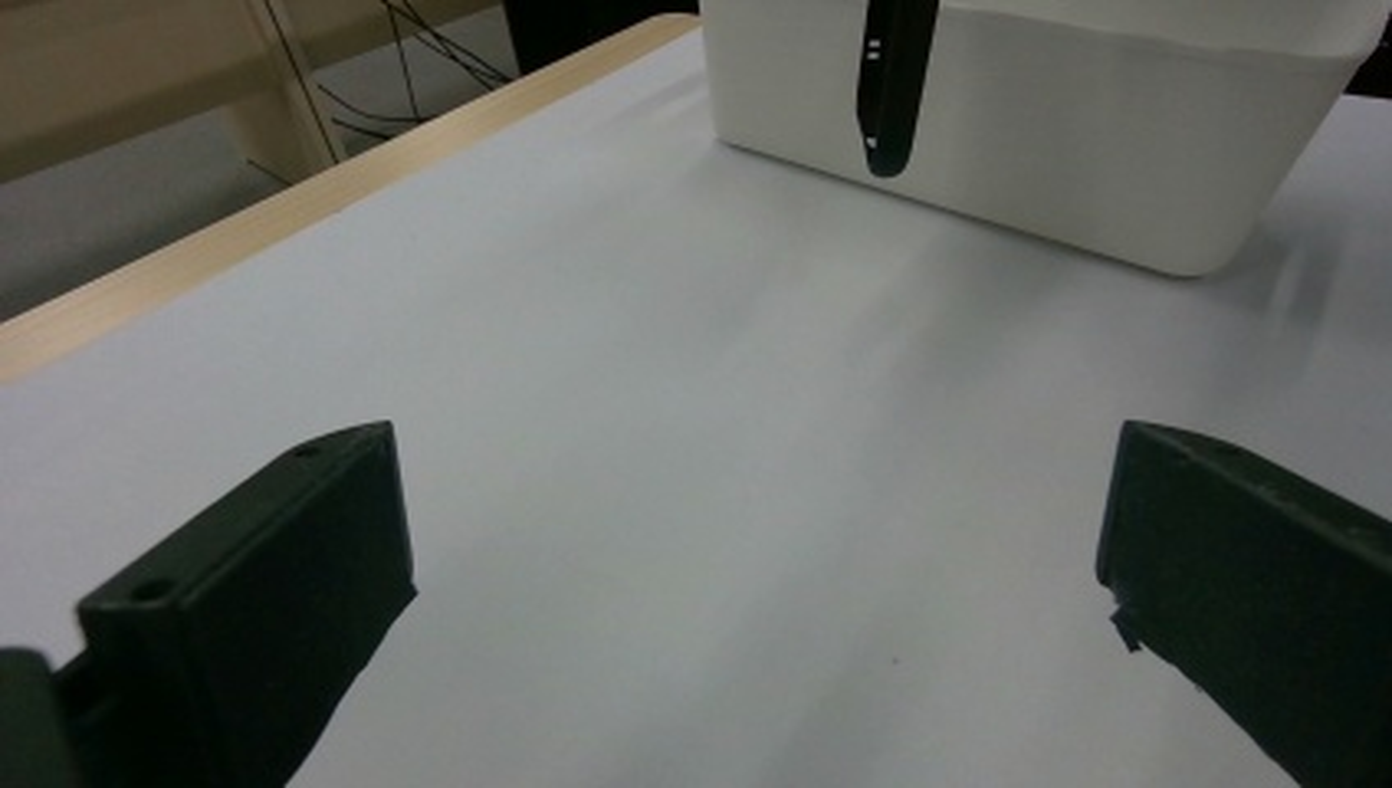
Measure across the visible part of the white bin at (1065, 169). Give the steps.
Real span ≈ 25.9 cm
Edge pixels: (723, 137), (1308, 137)
Span in the image = 1308 - 723 = 585 px
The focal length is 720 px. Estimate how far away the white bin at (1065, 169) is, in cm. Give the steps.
Distance from the camera = focal length · real span / span in the image = 720 · 25.9 / 585 = 31.9 cm
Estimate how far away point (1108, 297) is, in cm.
30.5
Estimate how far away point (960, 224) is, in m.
0.35
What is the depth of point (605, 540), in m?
0.23
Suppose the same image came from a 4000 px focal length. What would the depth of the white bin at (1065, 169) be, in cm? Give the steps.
Distance from the camera = focal length · real span / span in the image = 4000 · 25.9 / 585 = 177.1 cm
